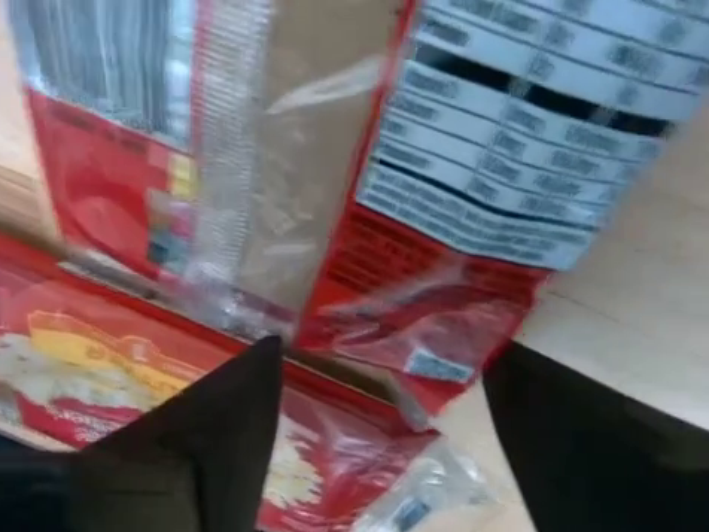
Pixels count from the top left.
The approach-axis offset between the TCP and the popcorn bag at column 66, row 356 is 0.020 m.
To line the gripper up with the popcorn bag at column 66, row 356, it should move 0.085 m left and 0.013 m down.
